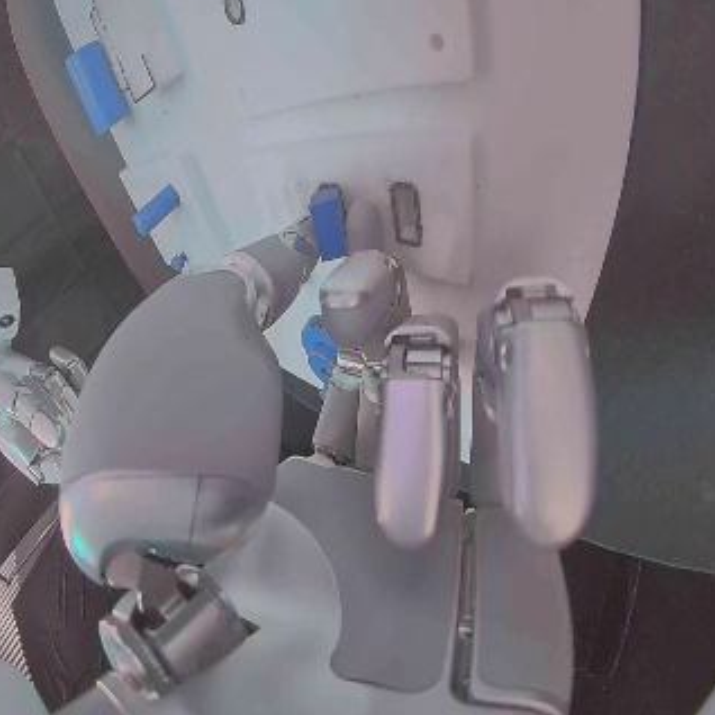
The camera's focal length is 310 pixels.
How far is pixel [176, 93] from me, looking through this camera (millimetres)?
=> 138 millimeters
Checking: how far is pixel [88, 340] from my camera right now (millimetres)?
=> 911 millimeters
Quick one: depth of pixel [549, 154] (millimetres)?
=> 82 millimeters
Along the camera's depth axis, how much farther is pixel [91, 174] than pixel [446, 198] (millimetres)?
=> 235 millimeters
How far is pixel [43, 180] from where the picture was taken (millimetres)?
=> 563 millimeters
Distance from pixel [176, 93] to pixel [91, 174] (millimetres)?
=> 397 millimeters
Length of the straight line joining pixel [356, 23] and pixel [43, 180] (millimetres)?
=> 1150 millimeters
